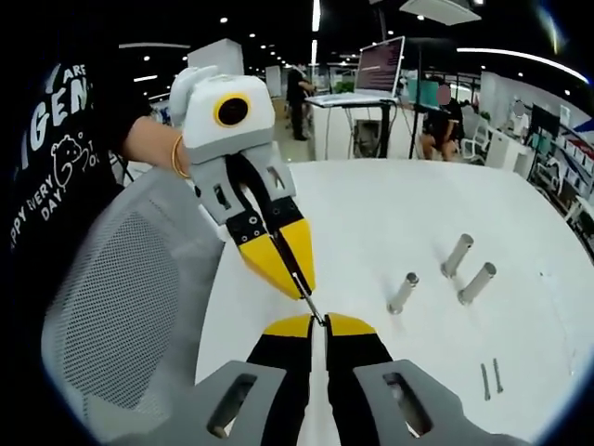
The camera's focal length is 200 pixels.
Report the depth value at point x=209, y=129.
11.4 centimetres
distance point x=310, y=263 and point x=190, y=99
13.7 centimetres
What's the depth to point x=385, y=171?
45.5 centimetres
By how much does the camera's distance to point x=473, y=275 exceed its distance to point x=190, y=99?
11.4 centimetres
Find the distance between point x=250, y=159 and the camera.
15.0 centimetres
distance from camera to point x=439, y=258?
24.0 centimetres
